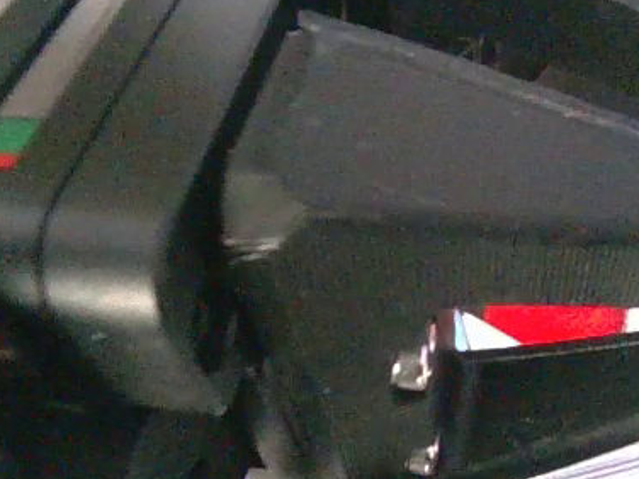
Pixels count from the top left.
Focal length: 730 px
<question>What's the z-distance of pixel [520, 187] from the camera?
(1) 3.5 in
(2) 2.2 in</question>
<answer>(2)</answer>
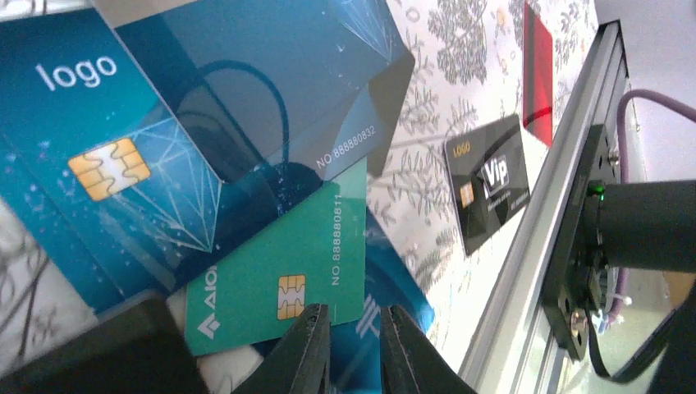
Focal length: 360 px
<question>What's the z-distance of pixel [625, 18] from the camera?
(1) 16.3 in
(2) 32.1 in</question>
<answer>(1)</answer>
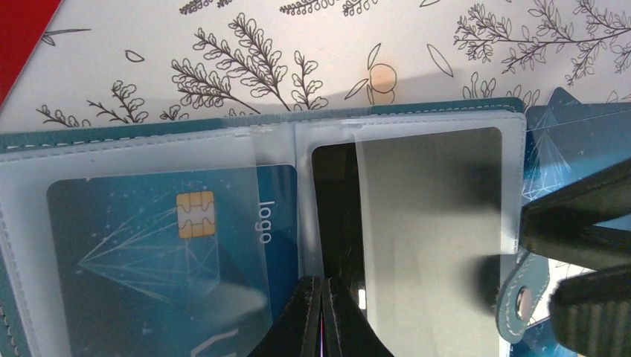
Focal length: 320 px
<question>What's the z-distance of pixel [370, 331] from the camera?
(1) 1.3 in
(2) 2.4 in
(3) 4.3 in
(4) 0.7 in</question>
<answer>(2)</answer>
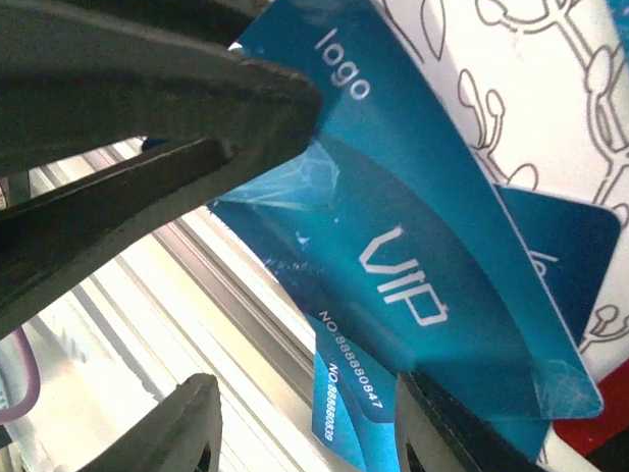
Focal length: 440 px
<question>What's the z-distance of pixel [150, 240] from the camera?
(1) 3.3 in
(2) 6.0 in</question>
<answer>(2)</answer>
